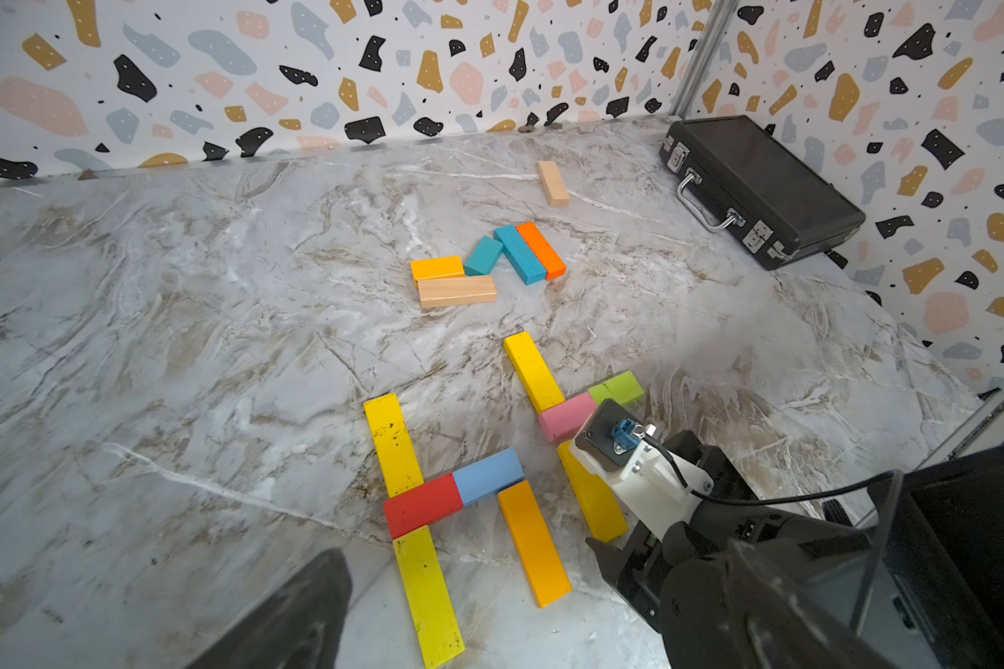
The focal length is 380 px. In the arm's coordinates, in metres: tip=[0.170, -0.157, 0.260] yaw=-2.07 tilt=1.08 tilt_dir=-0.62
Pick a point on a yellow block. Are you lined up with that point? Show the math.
Yellow block: at (415, 551)
Where the gripper would land if lowered straight down: (469, 607)
Error right in the picture ≈ -0.046 m
Error up in the picture ≈ 0.035 m
Picture right, in the arm's axes = (cos(yaw), sin(yaw)) = (cos(-2.07), sin(-2.07)) = (-0.479, -0.878)
Picture up, in the arm's axes = (-sin(yaw), cos(yaw)) = (0.878, -0.479)
Move = error right * picture right + error up * picture up = -0.046 * (-0.479, -0.878) + 0.035 * (0.878, -0.479) = (0.053, 0.024) m
Target = tip + move = (0.170, -0.157) + (0.053, 0.024) = (0.223, -0.133) m
Distance to move = sqrt(0.053^2 + 0.024^2) = 0.058 m
Lined up (within 0.02 m)? 0.058 >= 0.02, so no
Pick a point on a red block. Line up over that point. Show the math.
Red block: at (430, 502)
Where the gripper would land if lowered straight down: (469, 607)
Error right in the picture ≈ -0.041 m
Error up in the picture ≈ 0.070 m
Picture right, in the arm's axes = (cos(yaw), sin(yaw)) = (cos(-2.07), sin(-2.07)) = (-0.479, -0.878)
Picture up, in the arm's axes = (-sin(yaw), cos(yaw)) = (0.878, -0.479)
Move = error right * picture right + error up * picture up = -0.041 * (-0.479, -0.878) + 0.070 * (0.878, -0.479) = (0.081, 0.002) m
Target = tip + move = (0.170, -0.157) + (0.081, 0.002) = (0.251, -0.155) m
Distance to move = sqrt(0.081^2 + 0.002^2) = 0.081 m
Lined up before moving (within 0.02 m)? 0.081 >= 0.02, so no
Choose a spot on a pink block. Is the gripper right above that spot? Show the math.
Pink block: at (562, 419)
Where the gripper would land if lowered straight down: (469, 607)
Error right in the picture ≈ 0.077 m
Error up in the picture ≈ 0.149 m
Picture right, in the arm's axes = (cos(yaw), sin(yaw)) = (cos(-2.07), sin(-2.07)) = (-0.479, -0.878)
Picture up, in the arm's axes = (-sin(yaw), cos(yaw)) = (0.878, -0.479)
Move = error right * picture right + error up * picture up = 0.077 * (-0.479, -0.878) + 0.149 * (0.878, -0.479) = (0.094, -0.139) m
Target = tip + move = (0.170, -0.157) + (0.094, -0.139) = (0.264, -0.296) m
Distance to move = sqrt(0.094^2 + (-0.139)^2) = 0.168 m
Lined up (within 0.02 m)? 0.168 >= 0.02, so no
